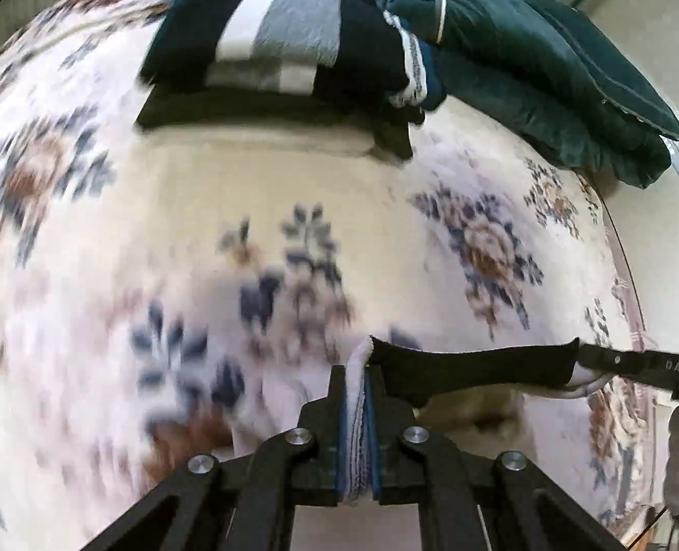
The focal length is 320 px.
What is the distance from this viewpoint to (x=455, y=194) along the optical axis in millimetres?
427

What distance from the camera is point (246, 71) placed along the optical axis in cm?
22.6

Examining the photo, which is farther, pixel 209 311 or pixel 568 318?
pixel 568 318

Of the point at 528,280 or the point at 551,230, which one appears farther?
the point at 551,230

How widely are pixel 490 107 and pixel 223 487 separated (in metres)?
0.716

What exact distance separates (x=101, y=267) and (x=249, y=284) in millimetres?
147

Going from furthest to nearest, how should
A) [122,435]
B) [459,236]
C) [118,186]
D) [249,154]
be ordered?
[459,236] > [249,154] > [118,186] > [122,435]

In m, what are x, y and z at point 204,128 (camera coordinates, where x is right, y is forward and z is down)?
(-0.152, 0.300, -0.166)

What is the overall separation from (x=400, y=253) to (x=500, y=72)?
491mm

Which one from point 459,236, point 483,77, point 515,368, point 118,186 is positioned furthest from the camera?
point 483,77

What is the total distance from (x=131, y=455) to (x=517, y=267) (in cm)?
52.9

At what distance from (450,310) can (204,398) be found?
0.914 feet

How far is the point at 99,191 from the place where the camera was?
24.6 centimetres

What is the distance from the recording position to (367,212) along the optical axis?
358mm

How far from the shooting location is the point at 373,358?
0.141 m

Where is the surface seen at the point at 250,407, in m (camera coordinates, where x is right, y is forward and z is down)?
(-0.074, 0.235, 0.108)

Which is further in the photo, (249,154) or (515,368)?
(249,154)

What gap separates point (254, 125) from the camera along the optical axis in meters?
0.311

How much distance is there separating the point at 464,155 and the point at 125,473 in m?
0.611

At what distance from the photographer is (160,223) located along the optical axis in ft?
0.863

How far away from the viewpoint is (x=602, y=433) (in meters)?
0.363

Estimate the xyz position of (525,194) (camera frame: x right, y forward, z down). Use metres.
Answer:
(0.353, 0.505, -0.158)

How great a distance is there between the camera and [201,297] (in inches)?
10.03
